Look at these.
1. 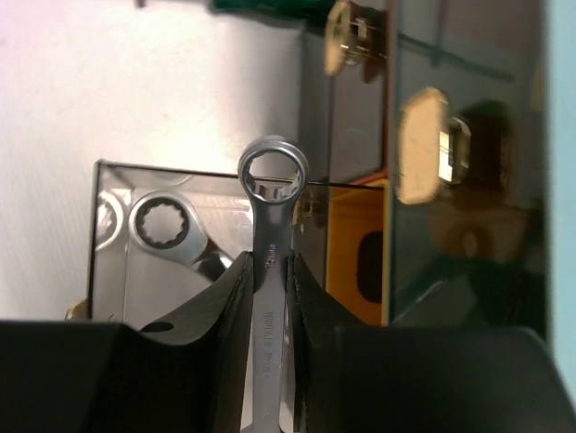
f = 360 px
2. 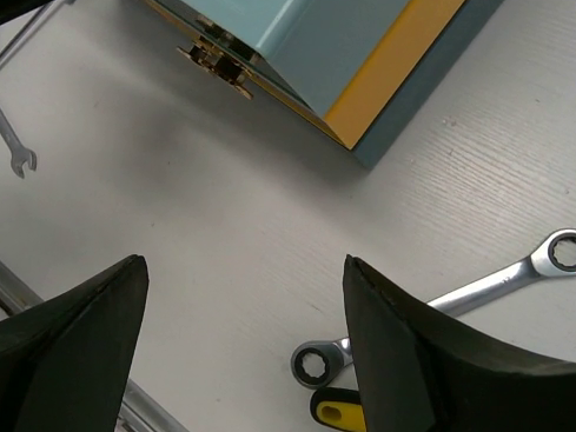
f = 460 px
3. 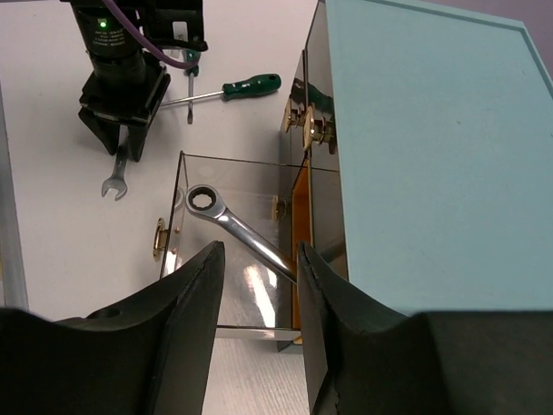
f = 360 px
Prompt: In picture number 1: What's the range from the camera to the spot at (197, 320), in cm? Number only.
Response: 7.9

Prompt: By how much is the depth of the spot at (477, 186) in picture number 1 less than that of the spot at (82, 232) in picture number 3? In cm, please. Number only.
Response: 31.1

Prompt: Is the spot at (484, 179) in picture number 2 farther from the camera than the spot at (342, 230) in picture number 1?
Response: yep

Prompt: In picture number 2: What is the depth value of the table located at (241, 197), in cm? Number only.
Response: 40.4

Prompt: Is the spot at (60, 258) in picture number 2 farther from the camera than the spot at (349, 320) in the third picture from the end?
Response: yep

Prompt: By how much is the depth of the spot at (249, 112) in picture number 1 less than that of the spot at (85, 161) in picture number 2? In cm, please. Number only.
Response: 15.0

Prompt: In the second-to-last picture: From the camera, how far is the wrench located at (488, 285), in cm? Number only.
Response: 33.3

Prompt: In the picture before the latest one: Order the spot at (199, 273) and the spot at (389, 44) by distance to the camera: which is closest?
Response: spot at (389, 44)

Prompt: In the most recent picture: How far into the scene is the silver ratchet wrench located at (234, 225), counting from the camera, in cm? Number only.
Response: 36.7

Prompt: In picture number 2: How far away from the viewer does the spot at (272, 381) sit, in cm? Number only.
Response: 38.0

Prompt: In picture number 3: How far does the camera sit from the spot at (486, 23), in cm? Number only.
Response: 38.6

